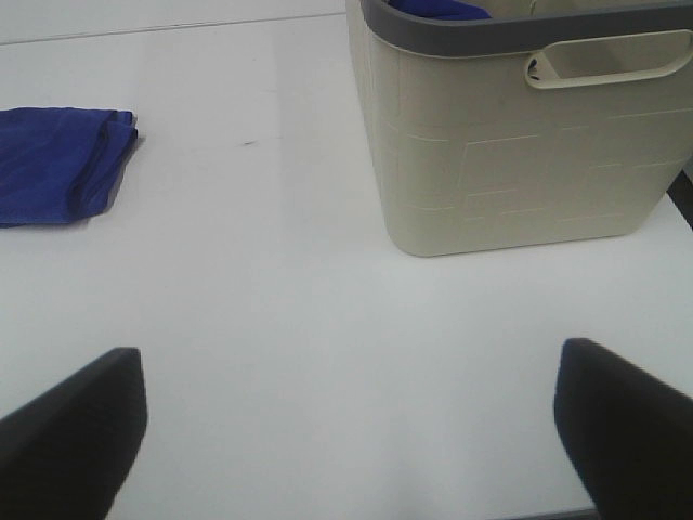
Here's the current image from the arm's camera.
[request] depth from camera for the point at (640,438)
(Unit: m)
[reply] 0.091 metres
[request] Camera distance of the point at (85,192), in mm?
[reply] 495 millimetres
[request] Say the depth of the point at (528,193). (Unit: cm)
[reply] 39.4 centimetres
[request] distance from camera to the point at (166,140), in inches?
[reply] 22.0 inches
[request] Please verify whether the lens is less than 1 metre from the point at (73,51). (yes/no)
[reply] Yes
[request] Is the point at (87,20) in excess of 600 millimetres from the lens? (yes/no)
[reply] Yes
